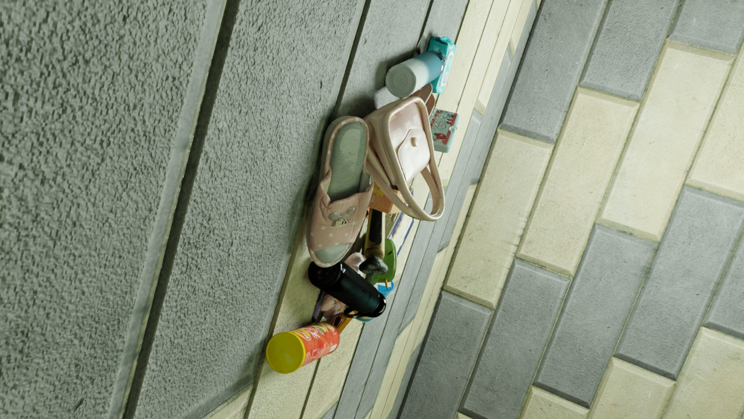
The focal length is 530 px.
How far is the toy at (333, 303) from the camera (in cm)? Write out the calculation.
Opposite edges: (362, 254), (326, 318)
True span parallel to the image plane ~ 16.1 cm
Span in the image = sqrt((362 - 326)**2 + (318 - 254)**2) = 73 px
Depth = focal length * true span / span in the image = 530 * 16.1 / 73 = 116.9 cm
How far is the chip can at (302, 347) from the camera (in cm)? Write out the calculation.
Opposite edges: (267, 361), (335, 327)
True span parallel to the image plane ~ 14.6 cm
Span in the image = sqrt((335 - 267)**2 + (361 - 327)**2) = 76 px
Depth = focal length * true span / span in the image = 530 * 14.6 / 76 = 101.8 cm
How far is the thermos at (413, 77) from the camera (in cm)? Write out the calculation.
Opposite edges: (387, 89), (439, 56)
True span parallel to the image plane ~ 12.7 cm
Span in the image = sqrt((439 - 387)**2 + (89 - 56)**2) = 62 px
Depth = focal length * true span / span in the image = 530 * 12.7 / 62 = 108.6 cm
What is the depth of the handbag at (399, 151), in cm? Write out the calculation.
Opposite edges: (398, 99), (422, 220)
True span parallel to the image plane ~ 23.0 cm
Span in the image = sqrt((422 - 398)**2 + (220 - 99)**2) = 123 px
Depth = focal length * true span / span in the image = 530 * 23.0 / 123 = 99.1 cm
